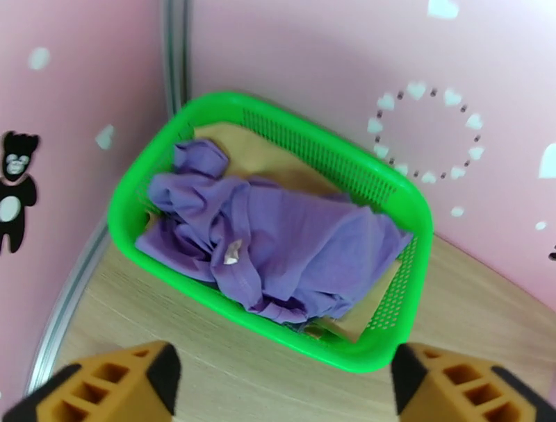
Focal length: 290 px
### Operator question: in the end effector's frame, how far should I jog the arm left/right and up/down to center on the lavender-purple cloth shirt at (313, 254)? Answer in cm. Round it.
3 right / 8 down

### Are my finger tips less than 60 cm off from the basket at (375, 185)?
Yes.

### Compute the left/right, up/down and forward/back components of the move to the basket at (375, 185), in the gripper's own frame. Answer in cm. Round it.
13 right / 6 down / 31 forward

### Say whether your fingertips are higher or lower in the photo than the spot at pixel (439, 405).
Higher.

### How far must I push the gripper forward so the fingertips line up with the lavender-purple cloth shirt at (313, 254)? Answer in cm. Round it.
18

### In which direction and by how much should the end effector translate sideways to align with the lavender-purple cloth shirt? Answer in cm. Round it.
3 right

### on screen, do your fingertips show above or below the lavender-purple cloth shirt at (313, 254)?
Below.

